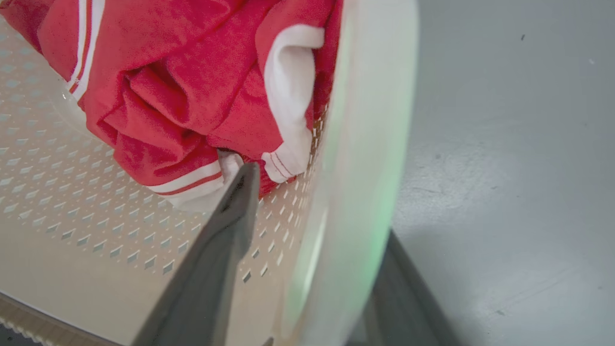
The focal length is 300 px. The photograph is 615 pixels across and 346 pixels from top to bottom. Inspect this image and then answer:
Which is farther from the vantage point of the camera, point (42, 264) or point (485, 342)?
point (485, 342)

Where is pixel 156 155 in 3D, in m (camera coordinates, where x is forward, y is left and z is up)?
(0.197, 0.105, 0.012)

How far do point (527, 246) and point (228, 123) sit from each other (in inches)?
8.69

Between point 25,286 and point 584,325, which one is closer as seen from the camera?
point 25,286

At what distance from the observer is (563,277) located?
215 mm

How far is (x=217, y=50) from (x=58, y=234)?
174 mm

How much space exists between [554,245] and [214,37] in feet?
0.87

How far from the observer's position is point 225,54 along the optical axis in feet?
0.56

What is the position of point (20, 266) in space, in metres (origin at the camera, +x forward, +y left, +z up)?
(0.172, 0.182, -0.060)

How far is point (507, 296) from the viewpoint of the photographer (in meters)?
0.23

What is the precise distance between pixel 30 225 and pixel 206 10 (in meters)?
0.20

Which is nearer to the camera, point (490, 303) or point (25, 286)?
point (25, 286)

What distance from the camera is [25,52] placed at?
22.3 centimetres

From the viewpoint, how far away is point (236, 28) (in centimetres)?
16.6

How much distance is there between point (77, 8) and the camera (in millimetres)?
189

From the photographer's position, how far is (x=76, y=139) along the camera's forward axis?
24.3 cm

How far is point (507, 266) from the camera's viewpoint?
0.709 ft

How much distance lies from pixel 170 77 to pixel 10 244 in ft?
0.51

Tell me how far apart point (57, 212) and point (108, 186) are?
3.9 cm

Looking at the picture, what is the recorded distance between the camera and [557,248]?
8.27 inches

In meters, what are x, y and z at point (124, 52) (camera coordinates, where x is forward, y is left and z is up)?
(0.171, 0.115, 0.075)
